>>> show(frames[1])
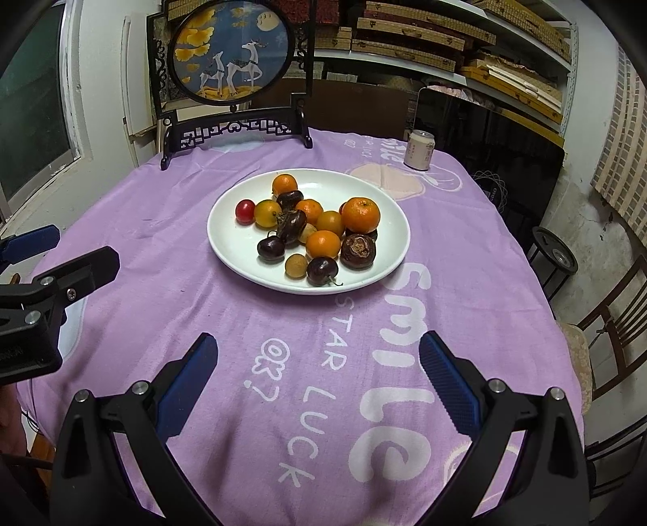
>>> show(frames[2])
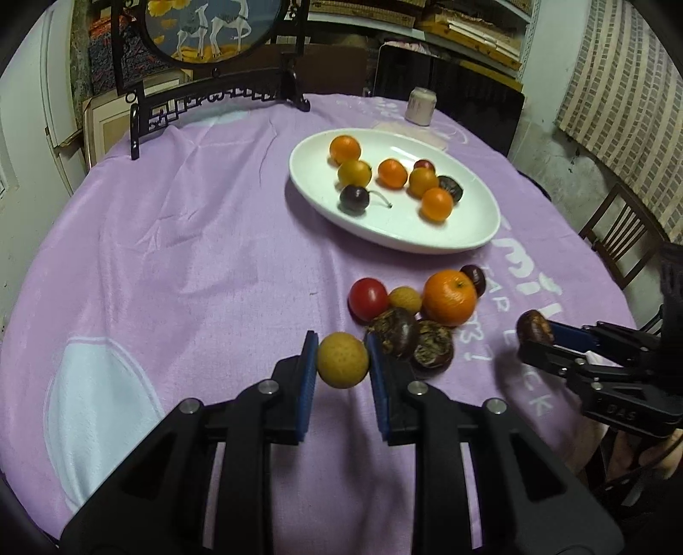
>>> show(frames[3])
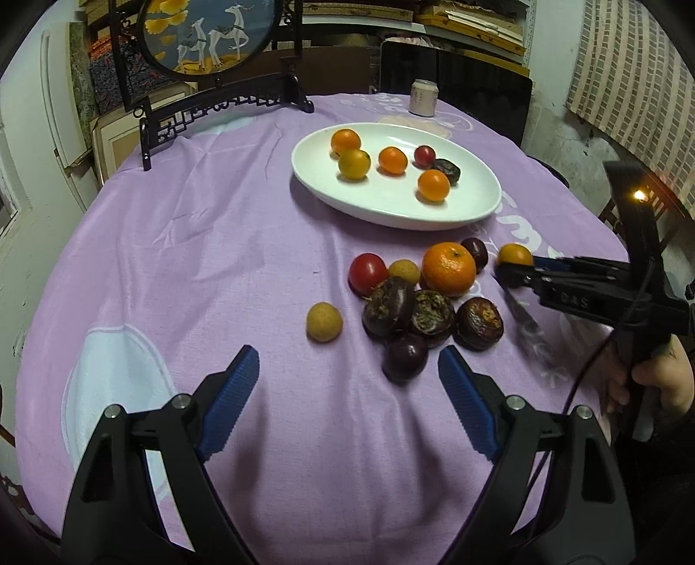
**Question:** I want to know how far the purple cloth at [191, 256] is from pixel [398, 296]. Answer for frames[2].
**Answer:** about 175 millimetres

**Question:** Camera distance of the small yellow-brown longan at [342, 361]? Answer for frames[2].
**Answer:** about 111 millimetres

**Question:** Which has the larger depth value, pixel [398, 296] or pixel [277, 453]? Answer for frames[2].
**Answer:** pixel [398, 296]

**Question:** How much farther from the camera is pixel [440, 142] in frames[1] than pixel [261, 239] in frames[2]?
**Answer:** 809 millimetres

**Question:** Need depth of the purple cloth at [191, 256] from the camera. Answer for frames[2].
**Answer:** about 202 millimetres

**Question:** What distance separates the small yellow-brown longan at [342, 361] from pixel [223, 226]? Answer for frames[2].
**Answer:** about 182 millimetres

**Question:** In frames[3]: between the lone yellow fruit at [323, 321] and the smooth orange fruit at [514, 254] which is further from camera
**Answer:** the smooth orange fruit

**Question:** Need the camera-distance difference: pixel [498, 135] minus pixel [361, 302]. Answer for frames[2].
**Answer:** about 1070 millimetres

